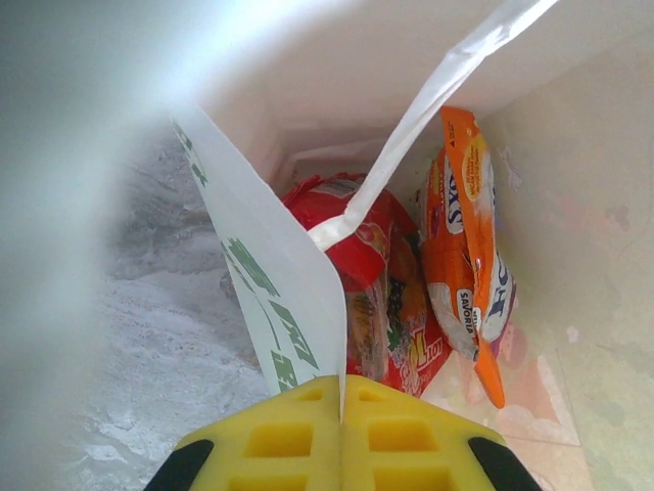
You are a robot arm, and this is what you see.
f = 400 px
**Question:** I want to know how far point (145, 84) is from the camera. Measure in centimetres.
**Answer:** 30.6 cm.

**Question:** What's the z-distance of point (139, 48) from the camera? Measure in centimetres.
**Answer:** 30.5 cm.

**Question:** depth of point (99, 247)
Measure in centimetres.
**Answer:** 30.2 cm.

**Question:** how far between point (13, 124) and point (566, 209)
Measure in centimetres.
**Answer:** 36.9 cm.

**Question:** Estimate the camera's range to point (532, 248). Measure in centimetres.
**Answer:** 21.0 cm.

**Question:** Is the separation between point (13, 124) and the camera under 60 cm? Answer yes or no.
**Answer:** Yes.

